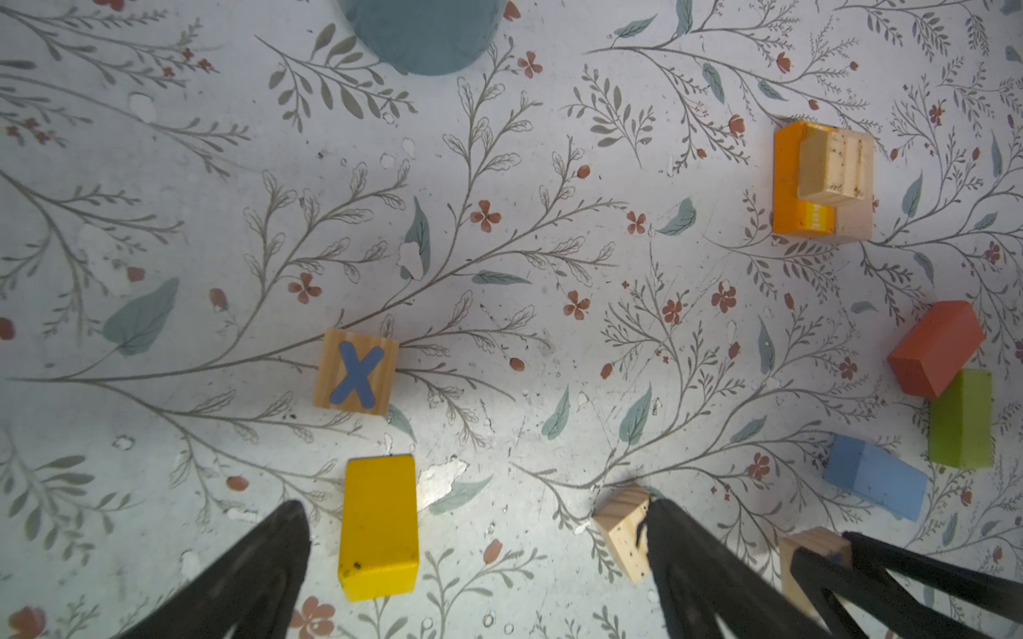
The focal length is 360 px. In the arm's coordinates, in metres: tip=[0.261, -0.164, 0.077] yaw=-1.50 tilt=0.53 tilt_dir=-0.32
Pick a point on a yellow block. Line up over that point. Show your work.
Yellow block: pixel (379, 526)
Where the gripper would land: (442, 435)
Error right in the image ≈ -0.027 m
Error up in the image ≈ -0.026 m
Image right, in the arm's axes = (cos(yaw), sin(yaw)) = (cos(-1.50), sin(-1.50)) = (0.071, -0.997)
Image up, in the arm's axes = (-sin(yaw), cos(yaw)) = (0.997, 0.071)
Move = error right · image right + error up · image up = -0.027 · (0.071, -0.997) + (-0.026) · (0.997, 0.071) = (-0.028, 0.025) m
Target = tip + move = (0.261, -0.164) + (-0.028, 0.025) = (0.233, -0.139) m
Distance to move = √((-0.028)² + 0.025²) = 0.038 m
Lined up before moving (within 0.02 m)? 0.038 ≥ 0.02, so no
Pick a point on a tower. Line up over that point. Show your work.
Tower: pixel (822, 182)
Where the gripper would land: (442, 435)
Error right in the image ≈ 0.197 m
Error up in the image ≈ 0.119 m
Image right, in the arm's axes = (cos(yaw), sin(yaw)) = (cos(-1.50), sin(-1.50)) = (0.071, -0.997)
Image up, in the arm's axes = (-sin(yaw), cos(yaw)) = (0.997, 0.071)
Move = error right · image right + error up · image up = 0.197 · (0.071, -0.997) + 0.119 · (0.997, 0.071) = (0.133, -0.188) m
Target = tip + move = (0.261, -0.164) + (0.133, -0.188) = (0.394, -0.352) m
Distance to move = √(0.133² + (-0.188)²) = 0.230 m
Lined up before moving (within 0.02 m)? 0.230 ≥ 0.02, so no
